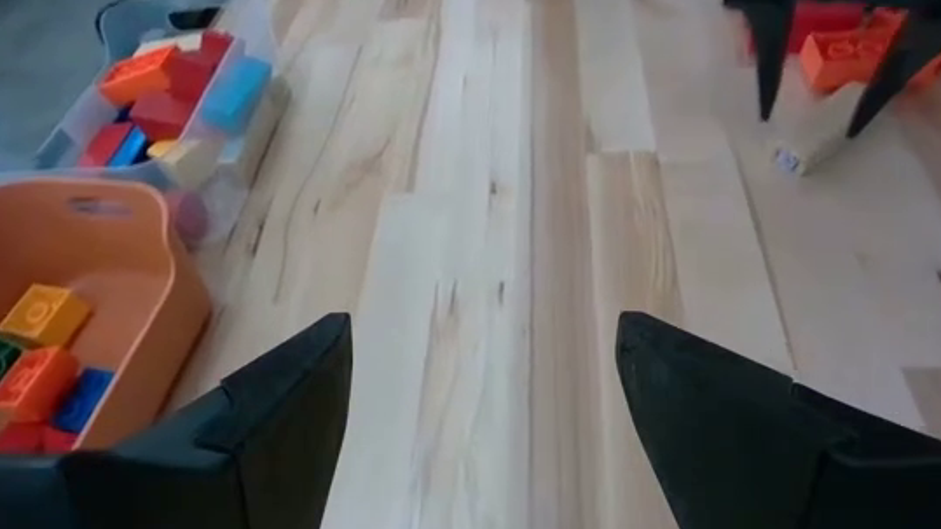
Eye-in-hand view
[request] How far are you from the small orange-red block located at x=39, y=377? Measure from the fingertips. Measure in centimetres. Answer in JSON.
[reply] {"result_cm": 26.4}
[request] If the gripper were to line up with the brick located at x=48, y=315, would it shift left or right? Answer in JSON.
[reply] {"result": "left"}
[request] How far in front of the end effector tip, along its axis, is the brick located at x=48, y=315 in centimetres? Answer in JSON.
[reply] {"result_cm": 19.7}
